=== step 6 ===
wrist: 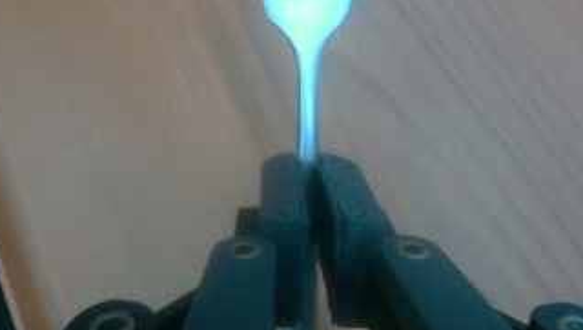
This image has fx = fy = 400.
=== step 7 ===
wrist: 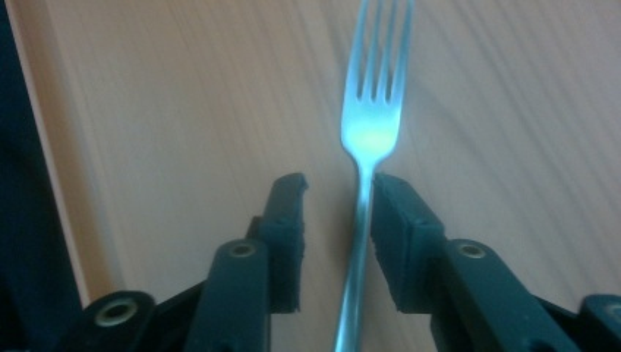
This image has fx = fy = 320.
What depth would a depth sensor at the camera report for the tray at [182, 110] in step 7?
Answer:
About 151 millimeters.
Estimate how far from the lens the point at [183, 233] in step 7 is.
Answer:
About 145 millimeters.
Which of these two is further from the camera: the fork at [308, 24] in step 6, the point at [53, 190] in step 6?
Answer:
The point at [53, 190] in step 6.
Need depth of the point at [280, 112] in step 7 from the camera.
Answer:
About 146 millimeters.
